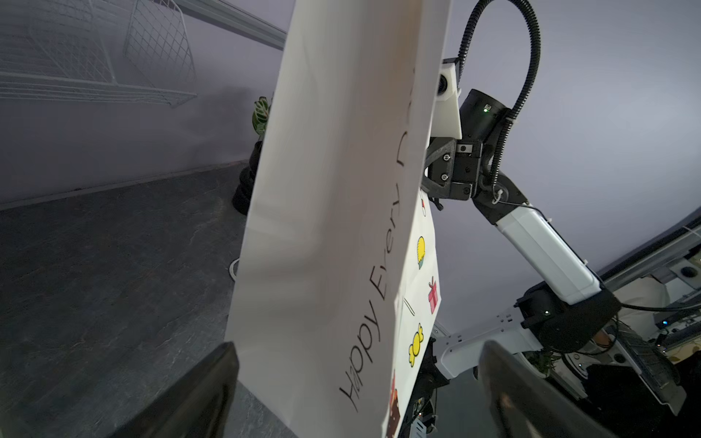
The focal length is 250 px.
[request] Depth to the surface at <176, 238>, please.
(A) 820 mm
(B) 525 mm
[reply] B
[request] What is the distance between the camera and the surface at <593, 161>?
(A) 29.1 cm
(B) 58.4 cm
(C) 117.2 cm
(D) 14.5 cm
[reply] B
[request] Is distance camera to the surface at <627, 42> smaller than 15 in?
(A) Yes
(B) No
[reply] B
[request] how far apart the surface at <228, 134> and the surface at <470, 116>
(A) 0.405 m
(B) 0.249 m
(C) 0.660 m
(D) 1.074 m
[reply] C
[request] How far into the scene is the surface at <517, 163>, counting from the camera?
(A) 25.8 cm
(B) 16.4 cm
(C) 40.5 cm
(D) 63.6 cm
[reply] D
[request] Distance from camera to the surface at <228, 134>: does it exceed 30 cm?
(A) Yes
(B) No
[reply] A
